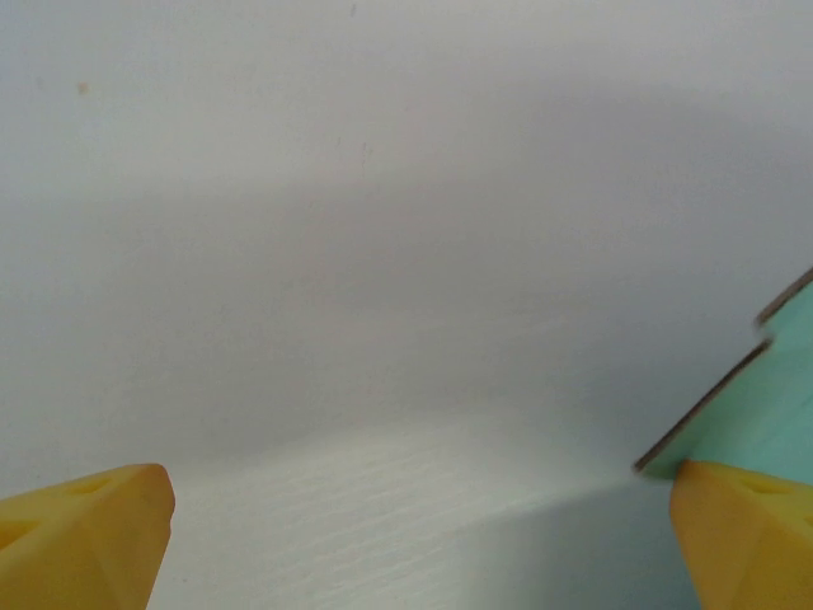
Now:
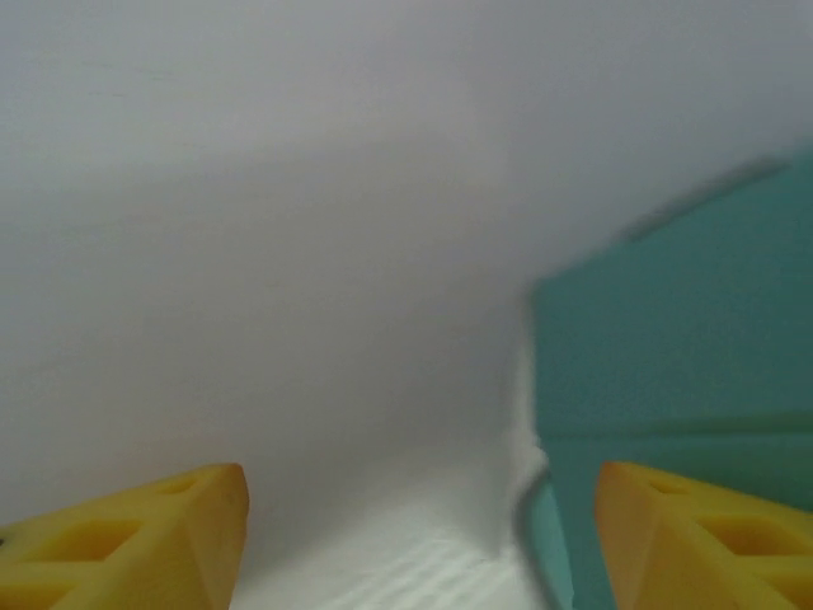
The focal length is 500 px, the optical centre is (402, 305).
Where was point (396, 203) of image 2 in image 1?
[487, 231]
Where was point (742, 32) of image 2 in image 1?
[781, 136]
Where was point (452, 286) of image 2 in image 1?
[520, 286]
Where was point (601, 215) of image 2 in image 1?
[639, 256]
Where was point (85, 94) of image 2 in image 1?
[327, 158]
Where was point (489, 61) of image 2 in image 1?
[558, 150]
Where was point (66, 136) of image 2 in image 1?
[316, 178]
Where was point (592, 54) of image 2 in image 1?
[638, 148]
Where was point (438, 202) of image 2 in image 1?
[515, 233]
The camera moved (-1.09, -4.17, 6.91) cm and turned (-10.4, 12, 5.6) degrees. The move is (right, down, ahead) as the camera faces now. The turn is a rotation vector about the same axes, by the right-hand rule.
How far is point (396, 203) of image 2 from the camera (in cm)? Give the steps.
Same point in image 1: (487, 231)
Lens distortion: small
Without the rotation = (487, 231) rotated by (10.4, -12, -5.6) degrees = (370, 133)
Disparity in y = 133 - 203 = -70 px
Pixels from centre = 133 - 305 = -172 px
Depth = (focal length · move down - pixels from centre · move ahead) / disparity = (500 · (-4.17) - (-172) · 6.91) / (-70) = (-2085 - (-1188.52)) / (-70) = -896.48 / (-70) = 12.8 cm
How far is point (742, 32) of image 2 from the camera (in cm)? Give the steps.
Same point in image 1: (781, 136)
Lens distortion: small
Without the rotation = (781, 136) rotated by (10.4, -12, -5.6) degrees = (639, 25)
Disparity in x = 639 - 742 = -103 px
Pixels from centre = 639 - 402 = 237 px
Depth = (focal length · move right - pixels from centre · move ahead) / disparity = (500 · (-1.09) - 237 · 6.91) / (-103) = (-545 - 1637.67) / (-103) = -2182.67 / (-103) = 21.2 cm
